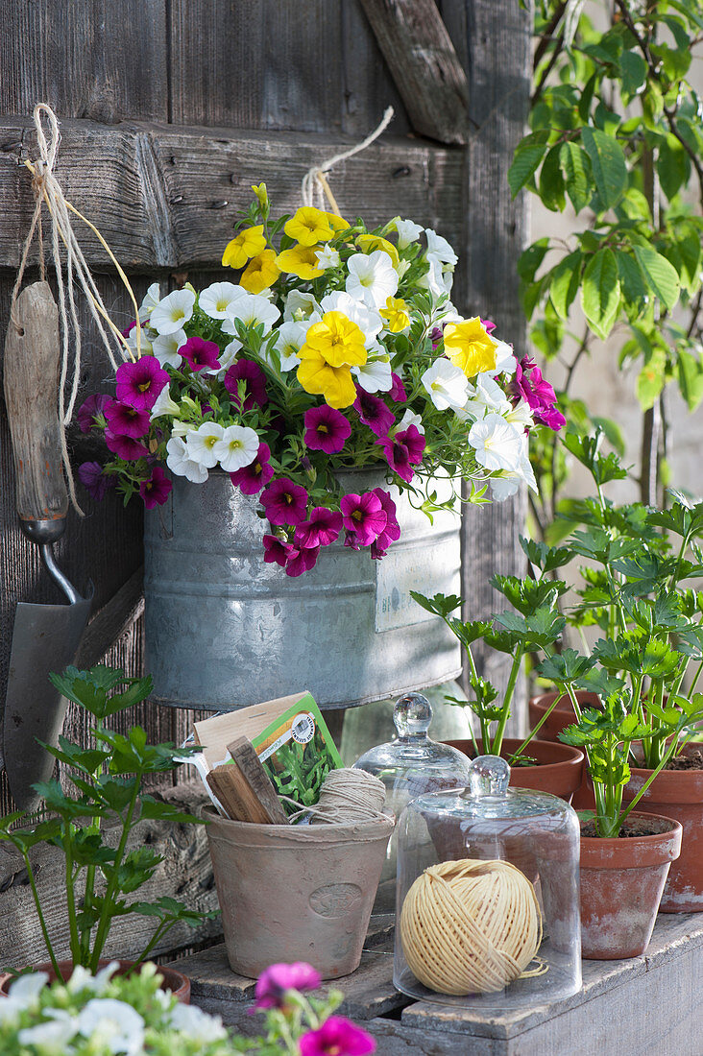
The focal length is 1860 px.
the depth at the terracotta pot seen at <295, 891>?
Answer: 1.35 metres
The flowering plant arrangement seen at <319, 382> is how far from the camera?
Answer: 1.38 metres
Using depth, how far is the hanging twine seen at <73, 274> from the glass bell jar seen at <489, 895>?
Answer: 0.63 metres
